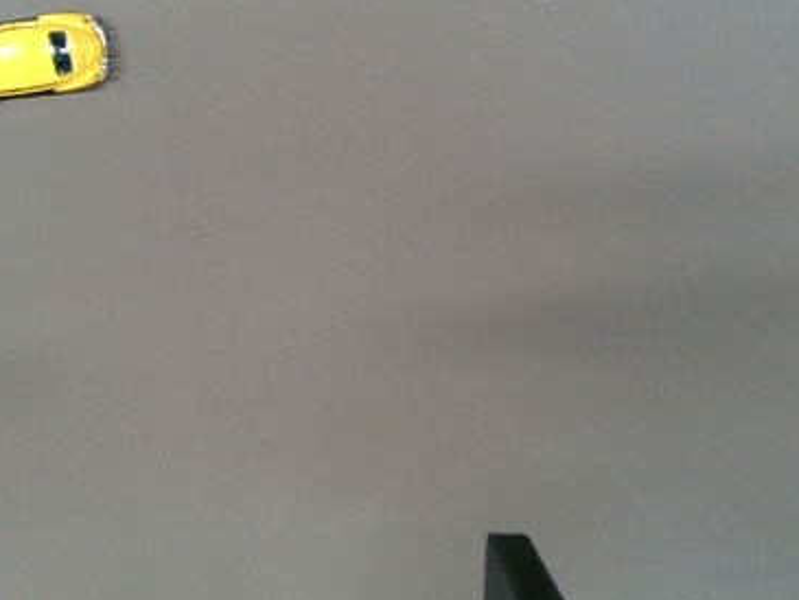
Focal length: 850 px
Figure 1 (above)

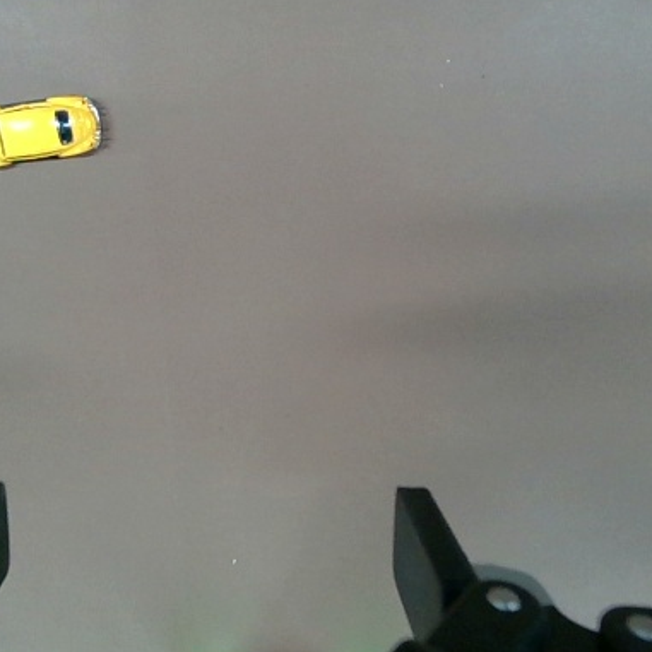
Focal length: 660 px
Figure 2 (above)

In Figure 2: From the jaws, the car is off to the left as seen in the photo.
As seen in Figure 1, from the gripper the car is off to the left.
